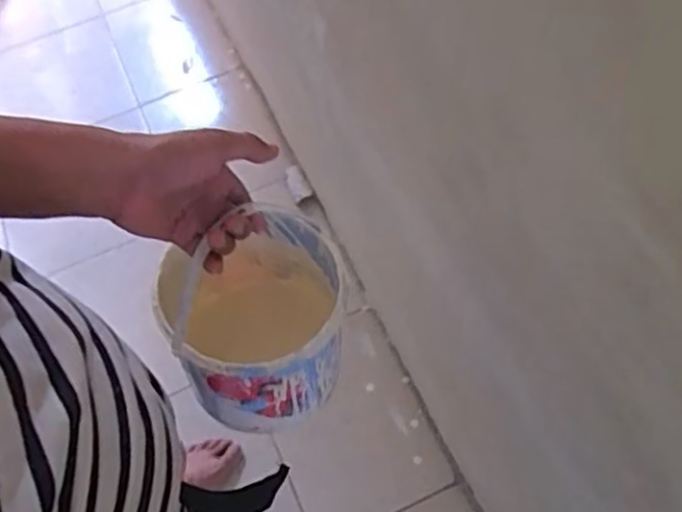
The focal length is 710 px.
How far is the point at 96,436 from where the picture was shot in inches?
13.56

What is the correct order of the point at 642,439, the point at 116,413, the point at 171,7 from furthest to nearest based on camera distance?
the point at 171,7 → the point at 642,439 → the point at 116,413

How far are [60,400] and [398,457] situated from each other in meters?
1.040

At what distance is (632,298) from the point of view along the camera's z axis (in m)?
0.445

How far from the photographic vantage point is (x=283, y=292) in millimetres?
832

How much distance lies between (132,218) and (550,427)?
0.449 m

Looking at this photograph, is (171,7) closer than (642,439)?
No

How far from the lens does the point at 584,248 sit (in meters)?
0.477

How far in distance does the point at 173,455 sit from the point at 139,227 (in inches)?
7.23

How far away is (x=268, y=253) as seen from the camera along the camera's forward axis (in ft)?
2.583

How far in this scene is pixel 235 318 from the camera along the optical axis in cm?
82.8

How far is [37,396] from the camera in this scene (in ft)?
1.092

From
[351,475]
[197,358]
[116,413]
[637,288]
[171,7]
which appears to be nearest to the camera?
[116,413]

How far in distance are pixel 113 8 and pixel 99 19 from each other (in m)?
0.080

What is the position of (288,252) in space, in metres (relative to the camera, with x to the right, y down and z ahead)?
(-0.058, -0.004, 0.784)

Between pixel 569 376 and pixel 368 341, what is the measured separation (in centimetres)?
79.7

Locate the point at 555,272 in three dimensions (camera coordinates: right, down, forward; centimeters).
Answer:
(16.5, 1.3, 54.3)

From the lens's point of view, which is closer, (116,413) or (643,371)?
(116,413)

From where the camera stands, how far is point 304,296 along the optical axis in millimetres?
833

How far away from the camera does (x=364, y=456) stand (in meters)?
1.307

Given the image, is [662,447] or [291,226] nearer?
[662,447]

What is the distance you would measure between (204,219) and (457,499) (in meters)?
0.889

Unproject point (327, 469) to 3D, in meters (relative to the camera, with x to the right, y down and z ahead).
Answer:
(-0.025, 0.389, 1.294)
